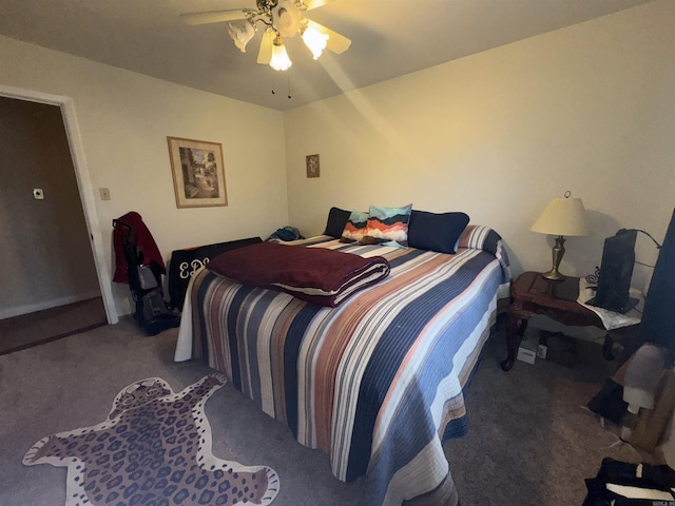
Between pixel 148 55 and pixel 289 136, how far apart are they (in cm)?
184

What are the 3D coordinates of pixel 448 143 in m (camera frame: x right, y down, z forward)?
(1.06, -1.04, 2.57)

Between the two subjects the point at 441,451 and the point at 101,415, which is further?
the point at 101,415

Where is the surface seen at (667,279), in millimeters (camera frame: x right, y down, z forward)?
(1588, 130, 1303)

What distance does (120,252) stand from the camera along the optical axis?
255 cm

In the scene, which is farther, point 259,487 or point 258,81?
point 258,81

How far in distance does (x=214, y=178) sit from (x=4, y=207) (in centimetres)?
197

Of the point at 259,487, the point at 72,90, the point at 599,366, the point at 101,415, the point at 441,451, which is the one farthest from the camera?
the point at 72,90

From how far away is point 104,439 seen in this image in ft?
4.65

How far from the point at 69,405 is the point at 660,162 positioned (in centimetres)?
401

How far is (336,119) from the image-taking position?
3.31m

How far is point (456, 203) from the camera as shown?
8.60 feet

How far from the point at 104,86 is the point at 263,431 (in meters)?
3.11

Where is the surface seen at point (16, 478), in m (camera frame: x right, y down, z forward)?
(-1.47, 1.03, 1.23)

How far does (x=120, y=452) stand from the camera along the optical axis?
1342 millimetres

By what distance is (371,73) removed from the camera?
2.67m

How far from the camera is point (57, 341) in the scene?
2342 millimetres

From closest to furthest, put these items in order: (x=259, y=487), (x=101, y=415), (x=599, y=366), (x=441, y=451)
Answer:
1. (x=441, y=451)
2. (x=259, y=487)
3. (x=101, y=415)
4. (x=599, y=366)

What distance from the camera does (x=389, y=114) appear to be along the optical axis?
2.89 meters

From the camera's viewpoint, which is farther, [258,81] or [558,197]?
[258,81]

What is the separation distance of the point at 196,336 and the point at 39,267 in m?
2.50

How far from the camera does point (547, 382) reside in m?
1.79

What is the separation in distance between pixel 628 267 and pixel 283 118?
3.91 m
